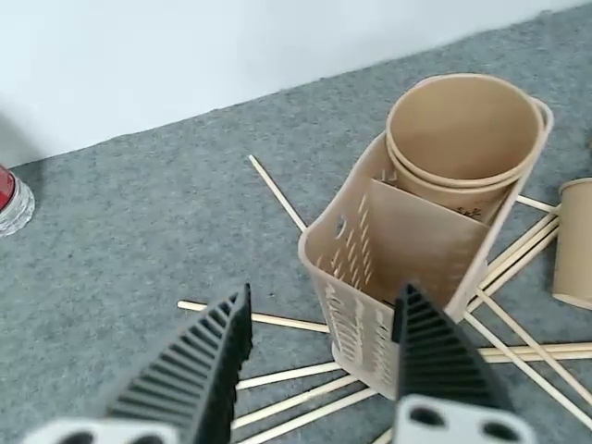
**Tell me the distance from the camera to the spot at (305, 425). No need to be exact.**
344 millimeters

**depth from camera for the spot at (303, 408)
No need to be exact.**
351 millimeters

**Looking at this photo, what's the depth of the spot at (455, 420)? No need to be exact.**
73 millimeters

